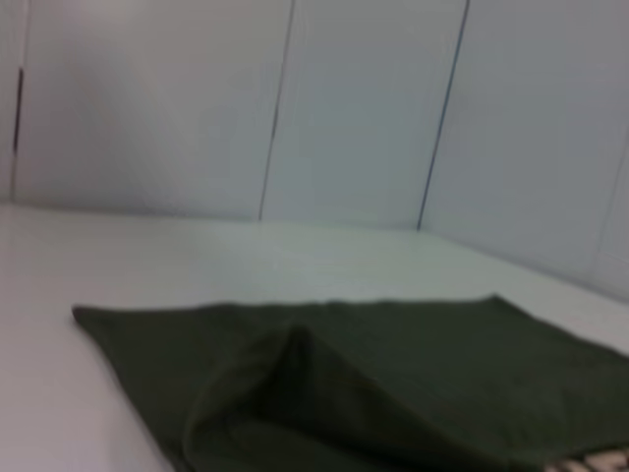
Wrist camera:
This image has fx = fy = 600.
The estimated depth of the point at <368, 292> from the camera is 0.718 m.
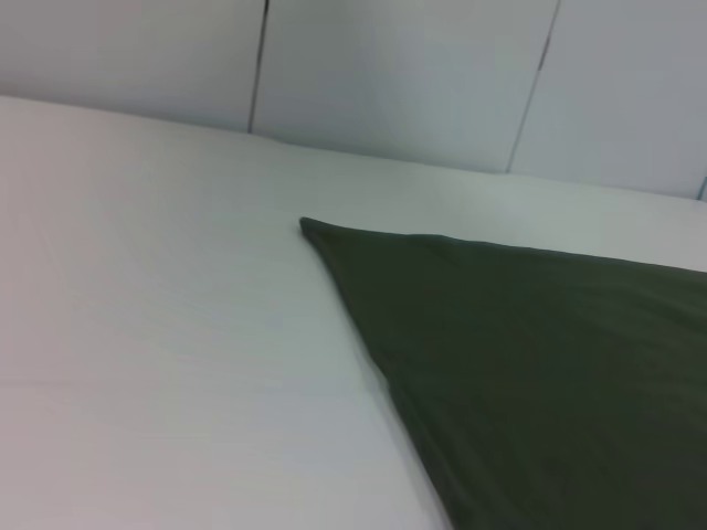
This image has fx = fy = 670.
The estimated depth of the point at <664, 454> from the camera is 0.388 m.
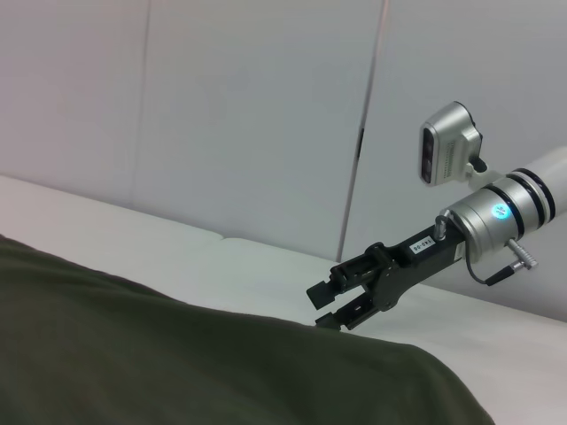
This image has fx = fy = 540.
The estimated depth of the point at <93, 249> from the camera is 0.696 m.
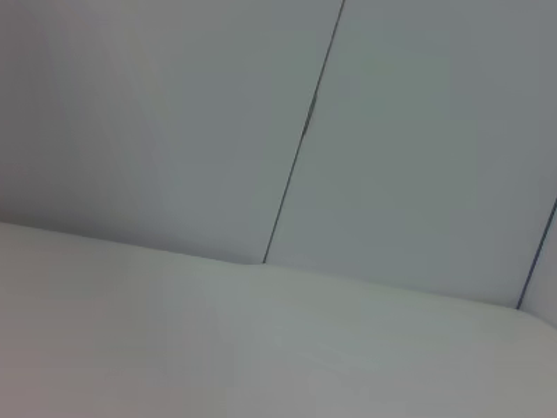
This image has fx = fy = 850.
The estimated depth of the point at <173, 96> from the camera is 0.848 m.
